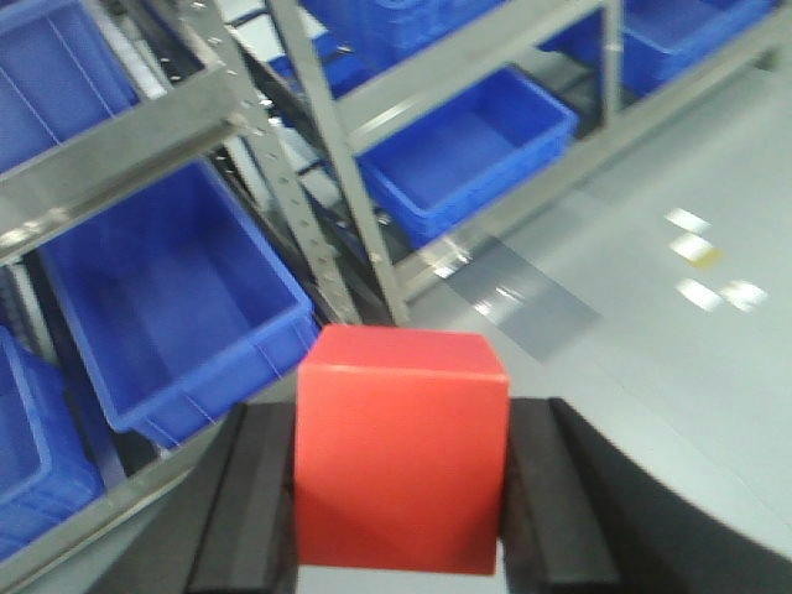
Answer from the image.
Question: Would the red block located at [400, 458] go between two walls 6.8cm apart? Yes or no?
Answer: Yes.

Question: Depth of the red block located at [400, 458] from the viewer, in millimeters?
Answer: It's about 99mm away.

